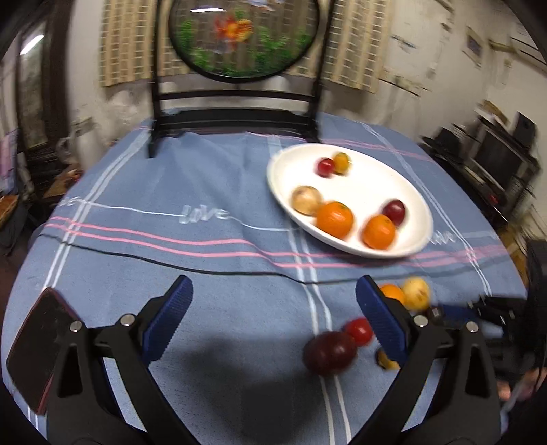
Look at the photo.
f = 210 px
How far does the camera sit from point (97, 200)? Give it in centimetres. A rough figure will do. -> about 23 cm
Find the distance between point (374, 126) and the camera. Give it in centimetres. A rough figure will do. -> about 59 cm
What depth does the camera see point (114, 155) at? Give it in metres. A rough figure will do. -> about 0.32 m
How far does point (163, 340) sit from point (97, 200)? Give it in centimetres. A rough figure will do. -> about 28 cm
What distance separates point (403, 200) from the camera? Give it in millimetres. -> about 311 mm
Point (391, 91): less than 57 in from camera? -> yep
